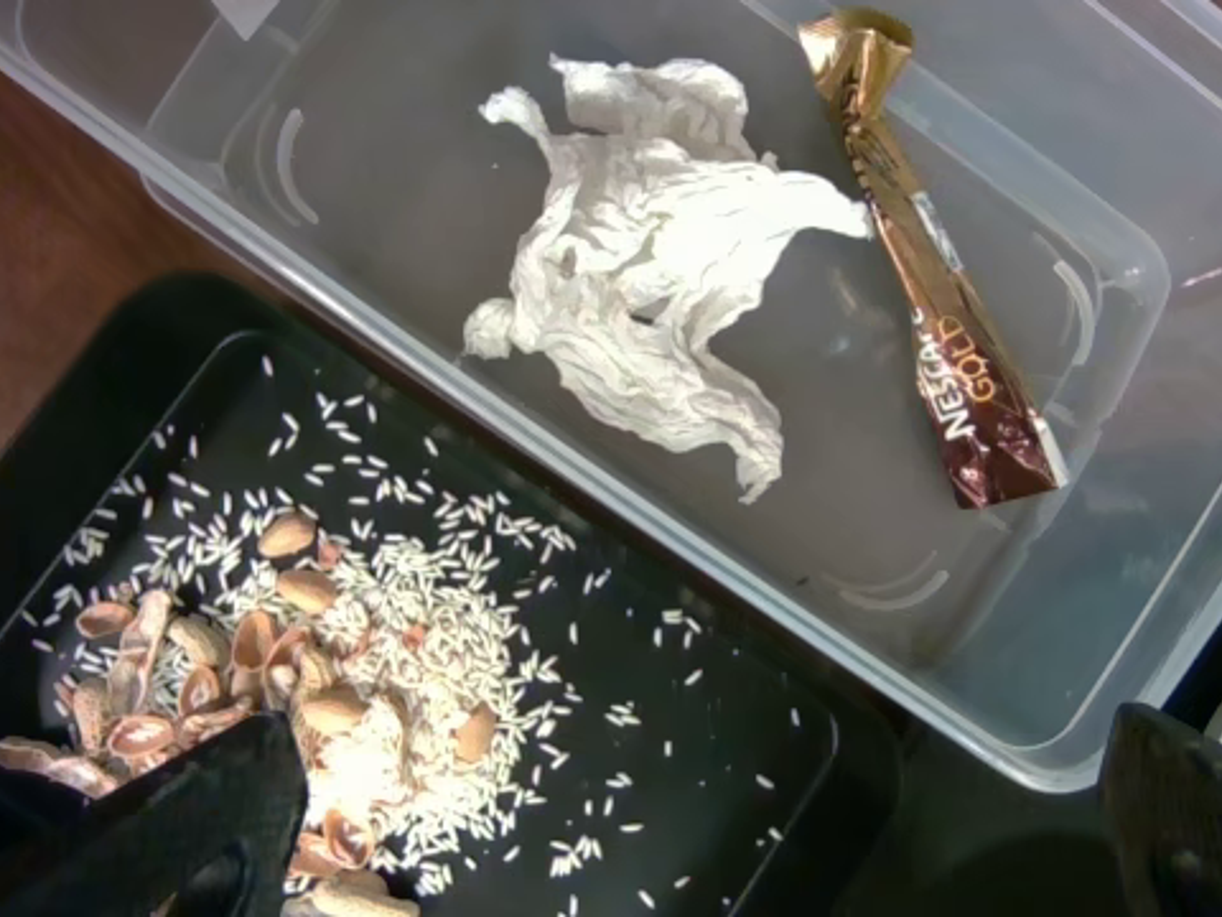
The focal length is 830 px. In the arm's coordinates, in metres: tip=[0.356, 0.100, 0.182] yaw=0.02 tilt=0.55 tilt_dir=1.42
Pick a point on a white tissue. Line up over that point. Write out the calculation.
White tissue: pixel (653, 243)
Spot straight below the gripper: (650, 609)
Error right in the image ≈ -0.002 m
Error up in the image ≈ 0.112 m
Image right, in the arm's axes = (cos(yaw), sin(yaw)) = (cos(0.02), sin(0.02)) = (1.000, 0.020)
Image up, in the arm's axes = (-sin(yaw), cos(yaw)) = (-0.020, 1.000)
Move = error right * image right + error up * image up = -0.002 * (1.000, 0.020) + 0.112 * (-0.020, 1.000) = (-0.004, 0.112) m
Target = tip + move = (0.356, 0.100) + (-0.004, 0.112) = (0.352, 0.212) m
Distance to move = sqrt((-0.004)^2 + 0.112^2) = 0.112 m
Lined up already (within 0.02 m)? 0.112 >= 0.02, so no
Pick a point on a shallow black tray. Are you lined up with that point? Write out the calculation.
Shallow black tray: pixel (166, 385)
Spot straight below the gripper: (650, 609)
Error right in the image ≈ -0.159 m
Error up in the image ≈ 0.072 m
Image right, in the arm's axes = (cos(yaw), sin(yaw)) = (cos(0.02), sin(0.02)) = (1.000, 0.020)
Image up, in the arm's axes = (-sin(yaw), cos(yaw)) = (-0.020, 1.000)
Move = error right * image right + error up * image up = -0.159 * (1.000, 0.020) + 0.072 * (-0.020, 1.000) = (-0.160, 0.069) m
Target = tip + move = (0.356, 0.100) + (-0.160, 0.069) = (0.196, 0.169) m
Distance to move = sqrt((-0.160)^2 + 0.069^2) = 0.174 m
Lined up (within 0.02 m)? 0.174 >= 0.02, so no
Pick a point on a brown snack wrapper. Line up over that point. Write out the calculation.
Brown snack wrapper: pixel (999, 449)
Spot straight below the gripper: (650, 609)
Error right in the image ≈ 0.113 m
Error up in the image ≈ 0.054 m
Image right, in the arm's axes = (cos(yaw), sin(yaw)) = (cos(0.02), sin(0.02)) = (1.000, 0.020)
Image up, in the arm's axes = (-sin(yaw), cos(yaw)) = (-0.020, 1.000)
Move = error right * image right + error up * image up = 0.113 * (1.000, 0.020) + 0.054 * (-0.020, 1.000) = (0.112, 0.056) m
Target = tip + move = (0.356, 0.100) + (0.112, 0.056) = (0.468, 0.156) m
Distance to move = sqrt(0.112^2 + 0.056^2) = 0.125 m
Lined up already (within 0.02 m)? 0.125 >= 0.02, so no
